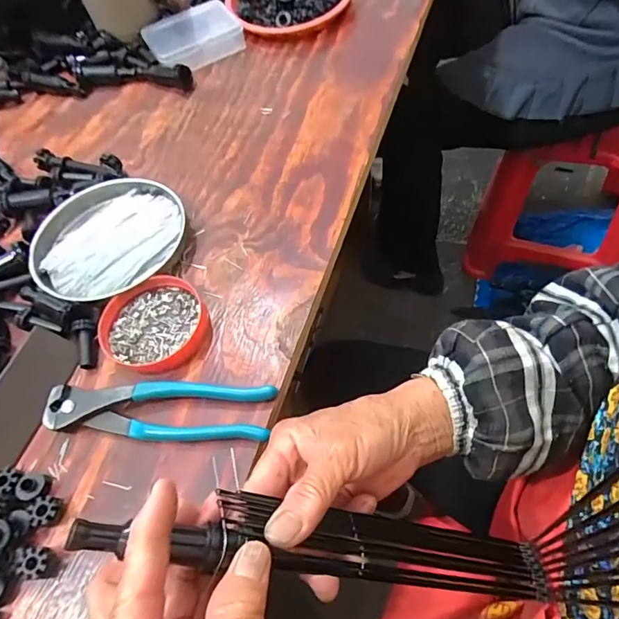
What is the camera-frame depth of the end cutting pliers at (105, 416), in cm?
32.6
